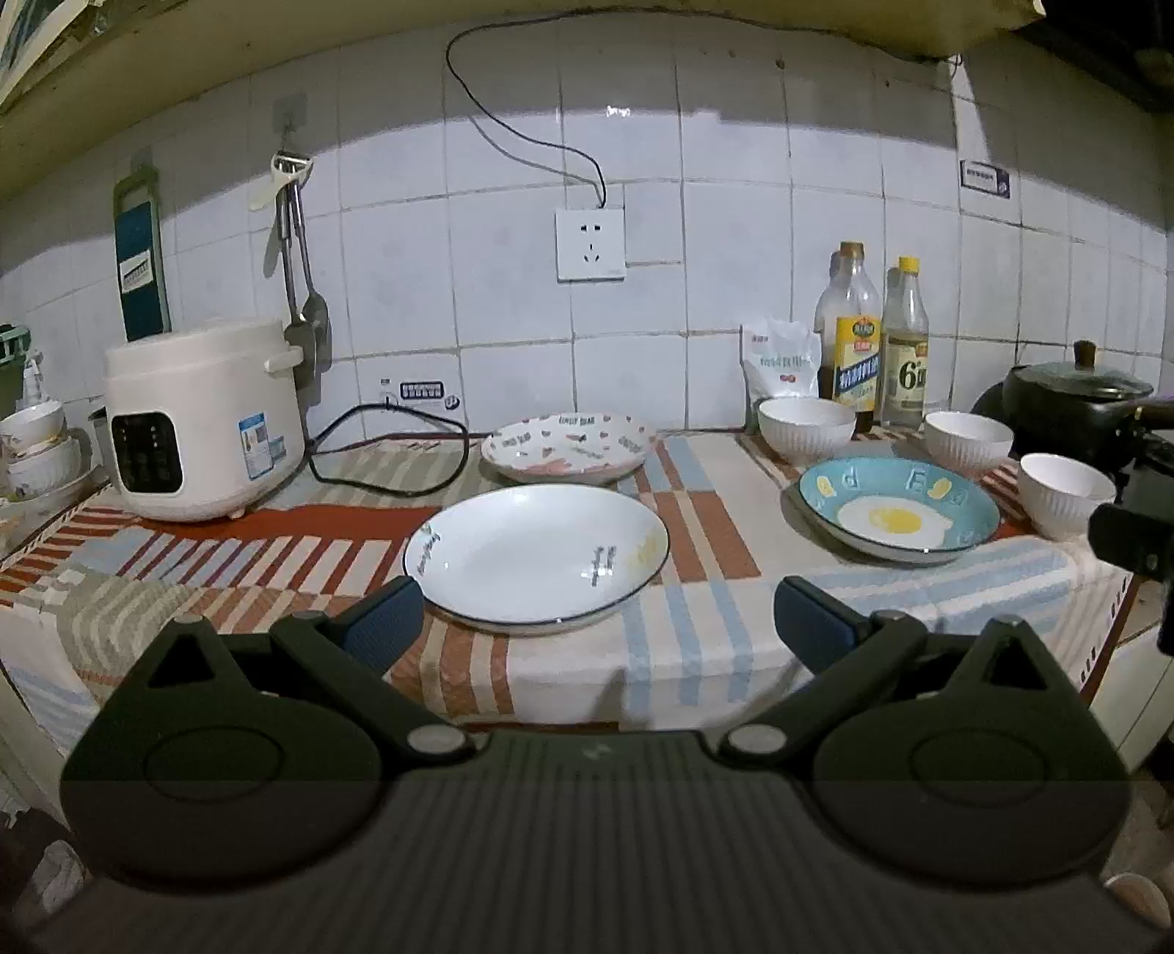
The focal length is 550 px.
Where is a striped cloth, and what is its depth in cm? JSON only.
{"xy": [690, 650], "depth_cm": 33.4}
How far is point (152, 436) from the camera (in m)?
0.43
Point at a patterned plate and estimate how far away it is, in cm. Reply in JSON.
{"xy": [907, 511], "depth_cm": 46.6}
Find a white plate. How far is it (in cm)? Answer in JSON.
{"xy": [544, 558], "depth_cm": 43.6}
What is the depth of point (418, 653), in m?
0.34
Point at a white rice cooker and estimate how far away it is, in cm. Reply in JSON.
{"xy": [202, 409], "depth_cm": 45.6}
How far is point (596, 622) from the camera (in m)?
0.36
